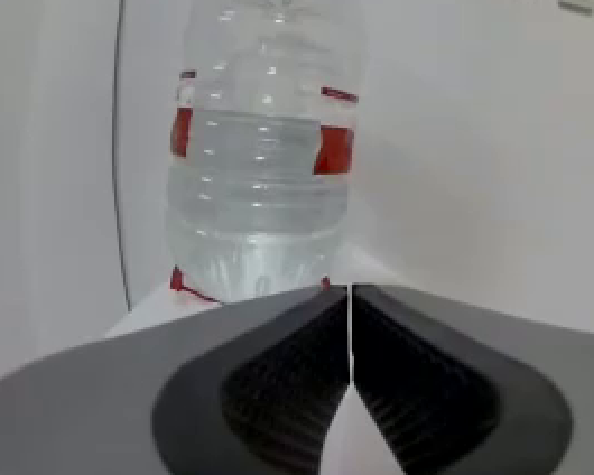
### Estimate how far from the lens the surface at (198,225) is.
16.2 in

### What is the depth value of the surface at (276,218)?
15.7 in

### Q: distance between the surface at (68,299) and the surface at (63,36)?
22.6 in

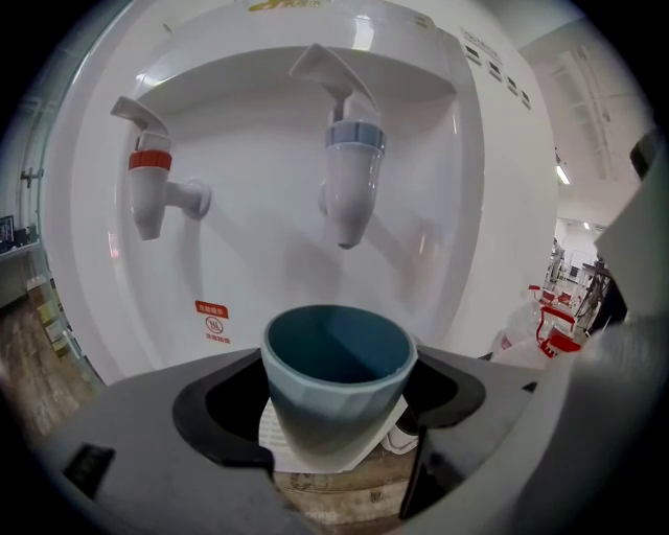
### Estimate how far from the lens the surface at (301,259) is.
4.6 in

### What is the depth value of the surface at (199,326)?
5.1 in

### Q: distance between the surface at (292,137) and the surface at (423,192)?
4.0 in

